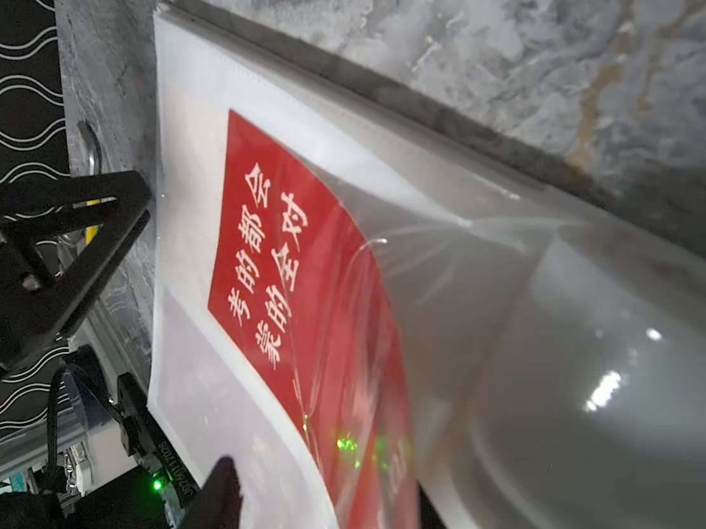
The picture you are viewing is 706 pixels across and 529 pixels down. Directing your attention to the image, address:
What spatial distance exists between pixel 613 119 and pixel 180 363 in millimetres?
230

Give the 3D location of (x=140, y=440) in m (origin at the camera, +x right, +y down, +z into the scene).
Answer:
(-0.176, 0.134, 0.342)

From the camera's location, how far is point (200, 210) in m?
0.185

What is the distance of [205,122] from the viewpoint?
16.4cm

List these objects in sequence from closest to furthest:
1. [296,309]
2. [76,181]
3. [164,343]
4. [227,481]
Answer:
[227,481] < [296,309] < [76,181] < [164,343]

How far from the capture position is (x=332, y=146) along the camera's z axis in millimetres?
118

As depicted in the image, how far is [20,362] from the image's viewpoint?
14.7 centimetres

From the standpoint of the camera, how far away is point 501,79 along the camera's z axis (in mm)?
95

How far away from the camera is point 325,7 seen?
0.123 meters

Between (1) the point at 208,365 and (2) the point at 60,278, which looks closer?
(2) the point at 60,278

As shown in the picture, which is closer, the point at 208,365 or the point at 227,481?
the point at 227,481

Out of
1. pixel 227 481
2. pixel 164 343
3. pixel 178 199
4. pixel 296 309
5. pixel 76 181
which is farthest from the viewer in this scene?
pixel 164 343

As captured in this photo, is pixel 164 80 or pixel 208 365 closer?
pixel 164 80

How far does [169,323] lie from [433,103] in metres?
0.196

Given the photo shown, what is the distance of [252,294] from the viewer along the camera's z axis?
16.5cm

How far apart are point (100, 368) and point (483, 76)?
0.444 meters

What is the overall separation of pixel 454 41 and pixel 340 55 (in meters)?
0.037

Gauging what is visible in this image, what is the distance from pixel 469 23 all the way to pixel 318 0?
5.1 centimetres

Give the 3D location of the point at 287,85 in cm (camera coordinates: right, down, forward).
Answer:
(-2.1, -5.2, 12.7)

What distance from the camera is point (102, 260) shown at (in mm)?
173

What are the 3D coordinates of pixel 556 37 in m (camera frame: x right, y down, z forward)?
(0.040, -0.042, 0.087)

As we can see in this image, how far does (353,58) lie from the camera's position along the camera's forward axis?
12.0 centimetres

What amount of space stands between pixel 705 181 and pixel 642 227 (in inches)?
0.45
